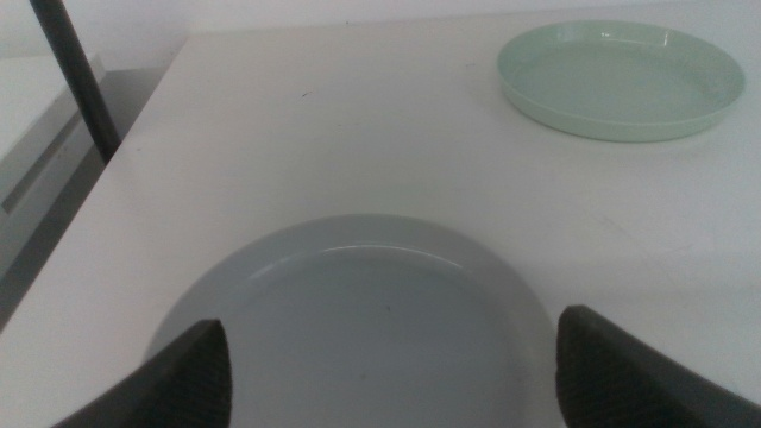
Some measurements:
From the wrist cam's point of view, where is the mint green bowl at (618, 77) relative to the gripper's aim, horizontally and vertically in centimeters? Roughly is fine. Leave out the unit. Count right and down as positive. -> 21, -1
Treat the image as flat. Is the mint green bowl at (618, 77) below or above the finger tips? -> above
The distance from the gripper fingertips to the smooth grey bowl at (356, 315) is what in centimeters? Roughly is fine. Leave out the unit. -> 16
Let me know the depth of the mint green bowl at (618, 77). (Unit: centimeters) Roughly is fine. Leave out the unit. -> 47
